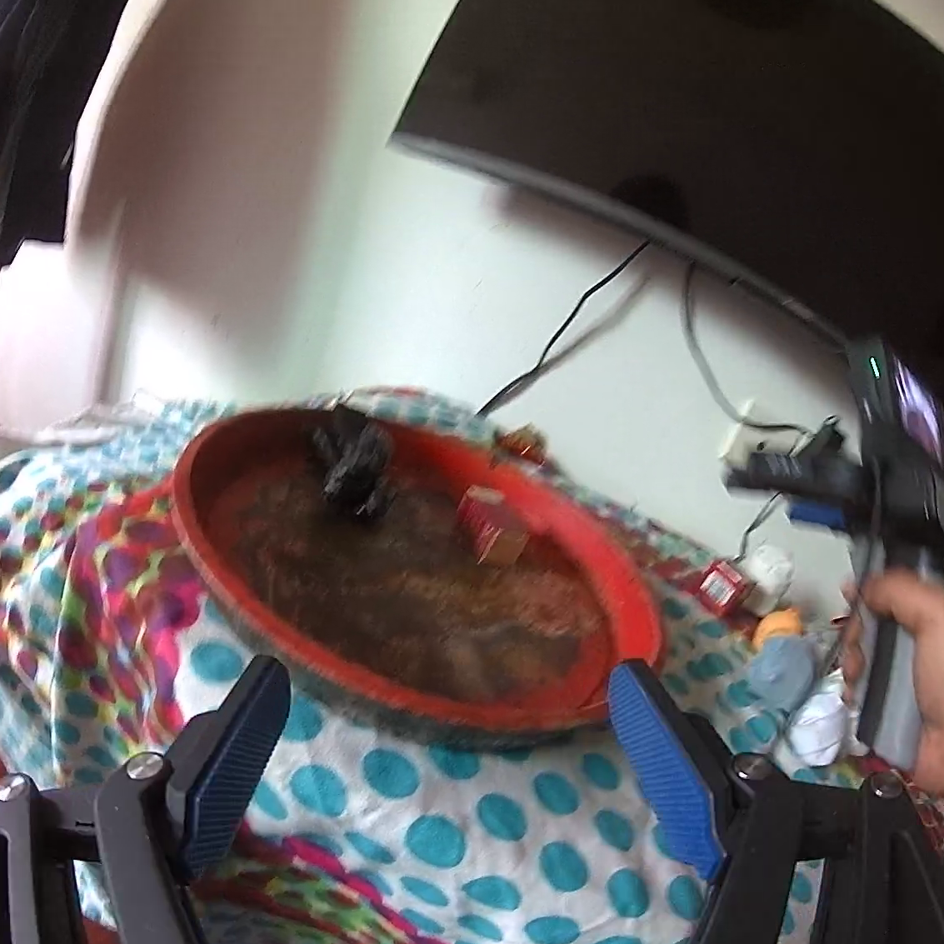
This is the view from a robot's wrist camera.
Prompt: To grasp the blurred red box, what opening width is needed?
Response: Best guess: 0.042 meters.

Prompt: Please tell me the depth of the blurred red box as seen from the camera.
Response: Roughly 0.376 meters from the viewpoint.

